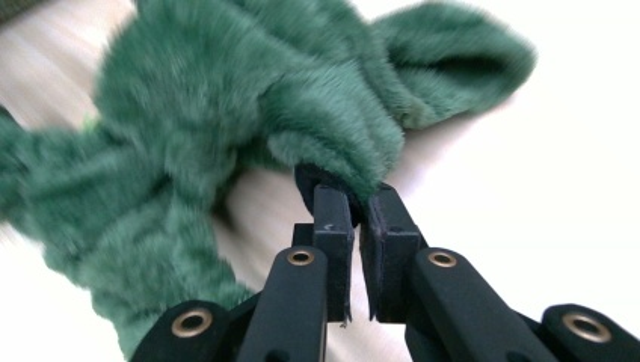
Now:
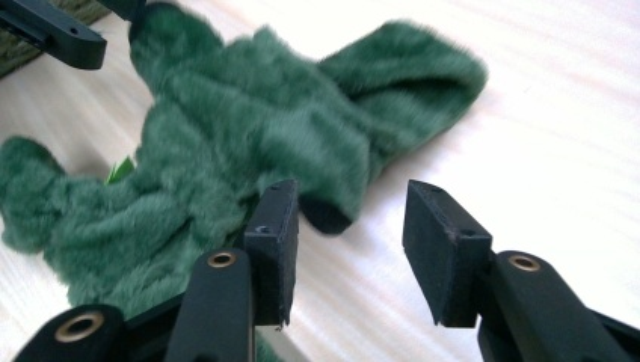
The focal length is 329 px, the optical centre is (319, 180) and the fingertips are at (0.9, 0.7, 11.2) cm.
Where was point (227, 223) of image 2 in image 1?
[216, 177]
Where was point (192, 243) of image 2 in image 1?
[177, 199]
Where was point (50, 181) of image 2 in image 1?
[16, 136]
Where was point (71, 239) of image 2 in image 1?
[47, 188]
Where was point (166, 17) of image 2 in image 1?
out of view
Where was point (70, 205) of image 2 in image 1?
[40, 157]
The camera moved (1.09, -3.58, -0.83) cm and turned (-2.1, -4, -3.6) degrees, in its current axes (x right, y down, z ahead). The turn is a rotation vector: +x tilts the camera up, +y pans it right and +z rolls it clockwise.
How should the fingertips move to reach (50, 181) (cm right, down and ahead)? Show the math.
Same point in image 1: (16, 136)
Lens distortion: small
Corrected for the turn = (16, 136) rotated by (2.1, 4, 3.6) degrees = (58, 109)
Parallax in y = 109 - 181 = -72 px
Pixels from centre = 109 - 180 = -71 px
Depth = (focal length * move down - pixels from centre * move ahead) / parallax = (329 * (-3.58) - (-71) * (-0.83)) / (-72) = (-1177.82 - 58.93) / (-72) = -1236.75 / (-72) = 17.2 cm
Right of the camera = (x - centre x) * depth / focal length = (50 - 319) * 17.2 / 329 = -14.1 cm
Down from the camera = (y - centre y) * depth / focal length = (181 - 180) * 17.2 / 329 = 0.1 cm
Offset = (right, down, depth) - fingertips = (-14.1, 0.1, 17.2) - (0.9, 0.7, 11.2) = (-15.0, -0.6, 6.0) cm
Between the fingers? no
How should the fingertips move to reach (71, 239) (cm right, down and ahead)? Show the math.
Same point in image 1: (47, 188)
Lens distortion: small
Corrected for the turn = (47, 188) rotated by (2.1, 4, 3.6) degrees = (84, 160)
Parallax in y = 160 - 239 = -79 px
Pixels from centre = 160 - 180 = -20 px
Depth = (focal length * move down - pixels from centre * move ahead) / parallax = (329 * (-3.58) - (-20) * (-0.83)) / (-79) = (-1177.82 - 16.6) / (-79) = -1194.42 / (-79) = 15.1 cm
Right of the camera = (x - centre x) * depth / focal length = (71 - 319) * 15.1 / 329 = -11.4 cm
Down from the camera = (y - centre y) * depth / focal length = (239 - 180) * 15.1 / 329 = 2.7 cm
Offset = (right, down, depth) - fingertips = (-11.4, 2.7, 15.1) - (0.9, 0.7, 11.2) = (-12.3, 2.0, 3.9) cm
Between the fingers? no
